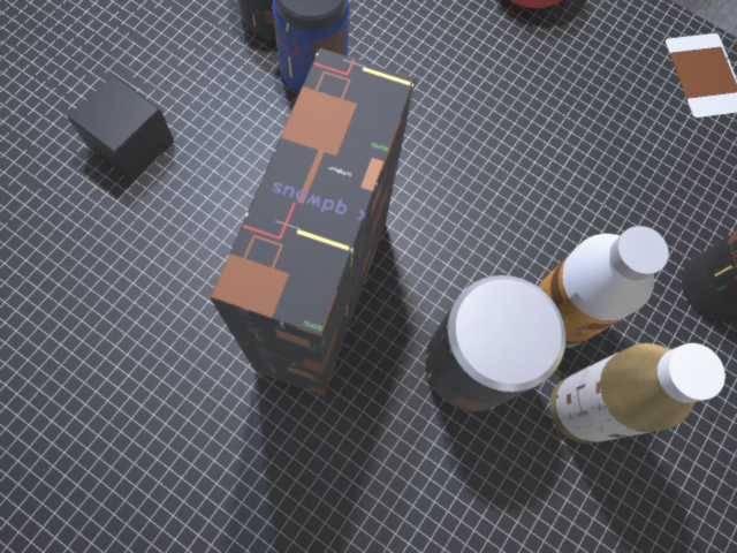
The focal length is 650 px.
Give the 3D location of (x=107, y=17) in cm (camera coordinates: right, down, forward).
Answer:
(-23.6, -23.4, 58.4)

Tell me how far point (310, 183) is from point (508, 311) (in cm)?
15.6

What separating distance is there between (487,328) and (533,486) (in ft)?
0.50

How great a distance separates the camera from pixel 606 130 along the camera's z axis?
0.58m

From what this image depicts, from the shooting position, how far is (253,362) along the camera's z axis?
1.465 feet

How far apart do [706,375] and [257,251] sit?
0.24 meters

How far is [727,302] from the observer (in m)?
0.49

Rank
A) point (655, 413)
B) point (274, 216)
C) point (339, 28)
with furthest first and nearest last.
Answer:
point (339, 28) > point (655, 413) > point (274, 216)

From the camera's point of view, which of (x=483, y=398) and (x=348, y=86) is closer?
(x=348, y=86)

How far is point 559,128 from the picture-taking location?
0.57 metres

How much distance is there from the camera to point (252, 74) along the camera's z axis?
57.4cm

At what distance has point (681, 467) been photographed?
0.49 meters

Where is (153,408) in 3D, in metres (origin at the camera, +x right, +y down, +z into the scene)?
(-0.159, 0.098, 0.479)

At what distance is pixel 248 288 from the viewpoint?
0.31 metres

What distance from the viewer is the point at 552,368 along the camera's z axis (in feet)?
1.29

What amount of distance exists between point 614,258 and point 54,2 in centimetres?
53.1

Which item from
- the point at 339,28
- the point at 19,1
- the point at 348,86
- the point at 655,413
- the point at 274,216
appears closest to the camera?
the point at 274,216

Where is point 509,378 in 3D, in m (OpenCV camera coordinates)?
(0.085, 0.061, 0.389)

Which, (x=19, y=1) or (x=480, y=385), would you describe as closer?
(x=480, y=385)

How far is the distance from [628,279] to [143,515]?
1.191 feet

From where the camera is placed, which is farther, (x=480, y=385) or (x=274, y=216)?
(x=480, y=385)

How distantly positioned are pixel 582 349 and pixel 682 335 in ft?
0.28

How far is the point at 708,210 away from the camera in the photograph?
1.829ft
